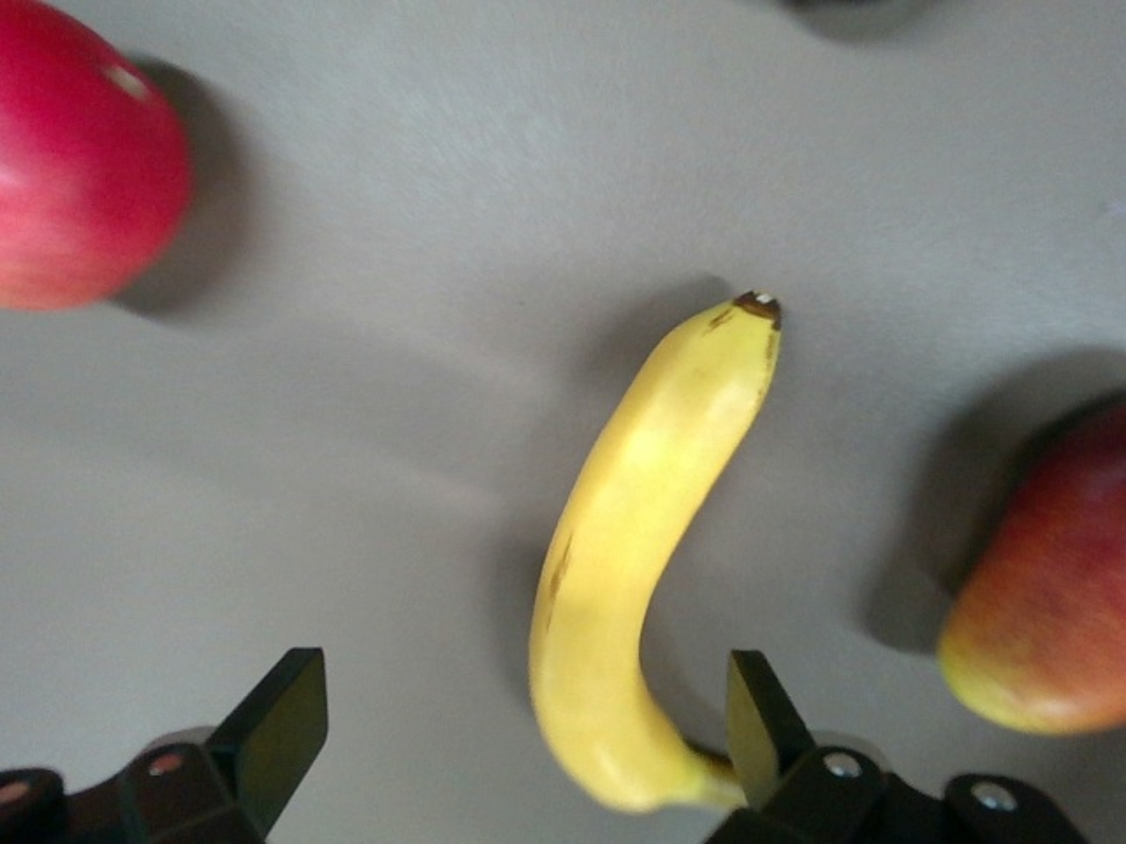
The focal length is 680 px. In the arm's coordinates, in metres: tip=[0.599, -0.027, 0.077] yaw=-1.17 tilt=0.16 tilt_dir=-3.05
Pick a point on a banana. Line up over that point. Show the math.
Banana: at (637, 563)
Spot straight below the gripper: (543, 590)
Offset right in the image ≈ 0.028 m
Offset up in the image ≈ 0.011 m
Image right, in the arm's axes = (cos(yaw), sin(yaw)) = (cos(-1.17), sin(-1.17)) = (0.390, -0.921)
Image up, in the arm's axes = (-sin(yaw), cos(yaw)) = (0.921, 0.390)
Move = offset right × image right + offset up × image up = 0.028 × (0.390, -0.921) + 0.011 × (0.921, 0.390) = (0.021, -0.021) m
New position = tip + move = (0.599, -0.027) + (0.021, -0.021) = (0.620, -0.048) m
Distance to move = √(0.021² + (-0.021)²) = 0.030 m
Lined up before moving (within 0.02 m)? 0.030 ≥ 0.02, so no
